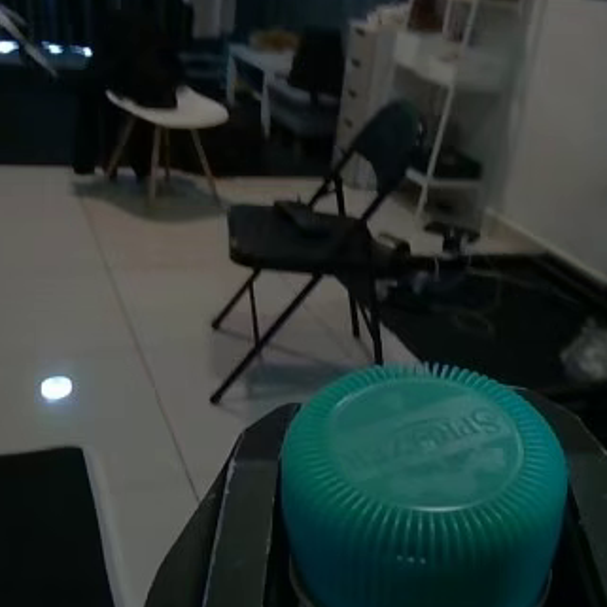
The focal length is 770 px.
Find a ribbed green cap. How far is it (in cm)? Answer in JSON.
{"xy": [422, 475], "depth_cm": 6.9}
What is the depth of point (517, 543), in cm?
6.6
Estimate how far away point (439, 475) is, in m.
0.069
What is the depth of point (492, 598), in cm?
6.6
